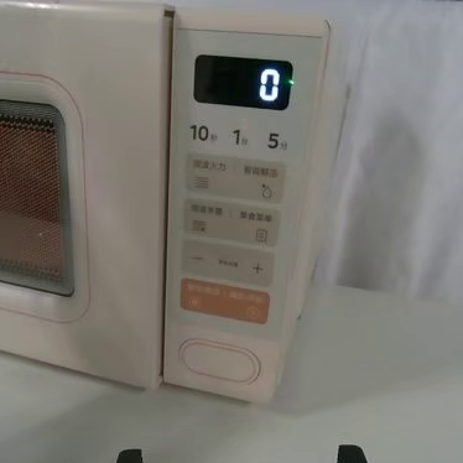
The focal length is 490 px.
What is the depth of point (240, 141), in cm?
27.1
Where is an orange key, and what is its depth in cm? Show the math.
Location: (224, 301)
Opposite edges: (180, 293), (268, 309)
Size in the image = sqrt((268 - 180)^2 + (309 - 293)^2) = 89 px
Real size ≈ 5.8 cm
Depth = focal length * real size / size in the image = 490 * 5.8 / 89 = 31.9 cm
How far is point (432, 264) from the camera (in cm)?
62.1
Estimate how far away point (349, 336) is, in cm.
46.5
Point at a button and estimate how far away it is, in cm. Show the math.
Location: (220, 362)
Opposite edges: (178, 352), (259, 368)
Size in the image = sqrt((259 - 178)^2 + (368 - 352)^2) = 83 px
Real size ≈ 5.8 cm
Depth = focal length * real size / size in the image = 490 * 5.8 / 83 = 34.2 cm
